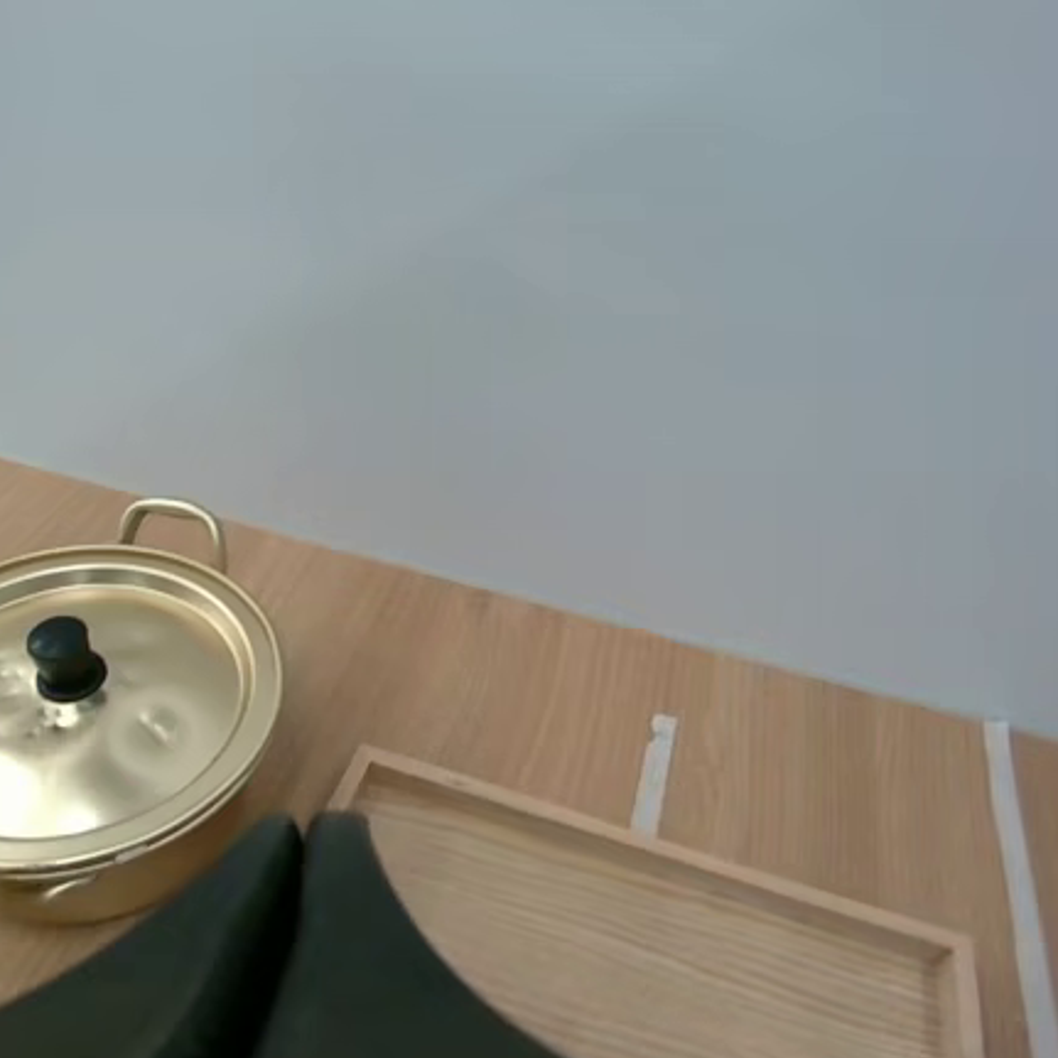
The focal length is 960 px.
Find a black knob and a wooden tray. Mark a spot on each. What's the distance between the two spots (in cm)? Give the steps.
Black knob: at (69, 664), depth ≈ 36.0 cm
Wooden tray: at (789, 1029), depth ≈ 35.6 cm
Difference across the image ≈ 30.5 cm
Depth difference = 36.0 - 35.6 = 0.4 cm
Straight-line distance = √(difference across the image² + depth difference²) = √(30.5² + 0.4²) = 30.5 cm
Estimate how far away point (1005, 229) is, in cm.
34.7
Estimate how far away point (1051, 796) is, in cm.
45.4
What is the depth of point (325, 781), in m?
0.439
